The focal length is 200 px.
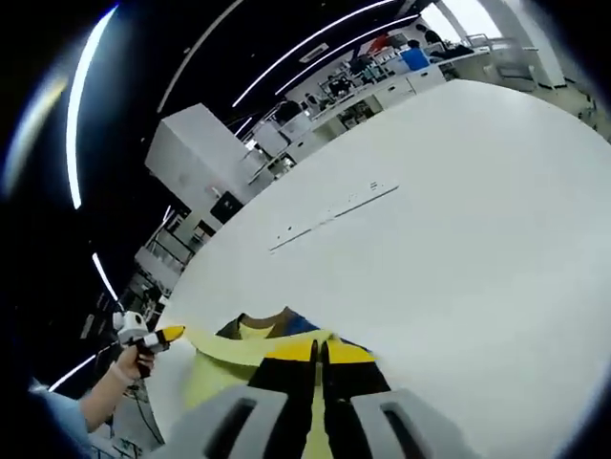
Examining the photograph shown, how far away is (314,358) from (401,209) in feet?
0.706

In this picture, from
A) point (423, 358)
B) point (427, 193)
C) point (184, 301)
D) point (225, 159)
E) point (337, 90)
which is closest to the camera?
point (423, 358)

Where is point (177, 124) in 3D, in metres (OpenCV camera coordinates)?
(-1.947, -1.679, 1.942)

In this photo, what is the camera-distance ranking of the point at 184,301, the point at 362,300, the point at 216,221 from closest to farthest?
the point at 362,300 → the point at 184,301 → the point at 216,221

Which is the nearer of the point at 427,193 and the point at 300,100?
the point at 427,193

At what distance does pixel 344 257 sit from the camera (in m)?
0.260

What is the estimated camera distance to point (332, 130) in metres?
2.558

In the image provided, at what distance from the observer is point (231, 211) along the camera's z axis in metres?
2.447

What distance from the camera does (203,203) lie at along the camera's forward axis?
2641 millimetres

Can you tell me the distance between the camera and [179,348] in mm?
458

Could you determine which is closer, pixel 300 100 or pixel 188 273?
pixel 188 273

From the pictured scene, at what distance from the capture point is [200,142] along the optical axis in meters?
2.233

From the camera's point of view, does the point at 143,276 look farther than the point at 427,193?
Yes

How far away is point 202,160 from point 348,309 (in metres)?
2.786

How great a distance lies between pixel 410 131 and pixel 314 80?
254.61 inches

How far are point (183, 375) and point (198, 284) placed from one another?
49.2 cm

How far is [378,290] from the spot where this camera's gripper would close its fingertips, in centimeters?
8.1

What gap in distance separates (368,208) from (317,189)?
229 mm

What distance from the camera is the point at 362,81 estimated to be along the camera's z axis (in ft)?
13.183

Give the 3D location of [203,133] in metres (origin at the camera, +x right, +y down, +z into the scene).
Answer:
(-1.649, -1.634, 2.290)

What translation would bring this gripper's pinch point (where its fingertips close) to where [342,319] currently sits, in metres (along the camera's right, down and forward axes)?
(0.015, 0.021, 0.067)

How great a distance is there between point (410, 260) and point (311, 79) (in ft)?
22.341

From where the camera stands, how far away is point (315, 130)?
1945 mm

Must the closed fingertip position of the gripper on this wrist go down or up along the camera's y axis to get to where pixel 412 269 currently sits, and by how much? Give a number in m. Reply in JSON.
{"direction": "up", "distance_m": 0.032}

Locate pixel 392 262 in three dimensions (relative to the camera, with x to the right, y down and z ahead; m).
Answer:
(0.080, 0.019, 0.201)

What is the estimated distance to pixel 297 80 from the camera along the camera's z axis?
4.832m

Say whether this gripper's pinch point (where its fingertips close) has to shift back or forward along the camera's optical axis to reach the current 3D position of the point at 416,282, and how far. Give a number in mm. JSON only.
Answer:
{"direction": "forward", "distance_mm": 39}
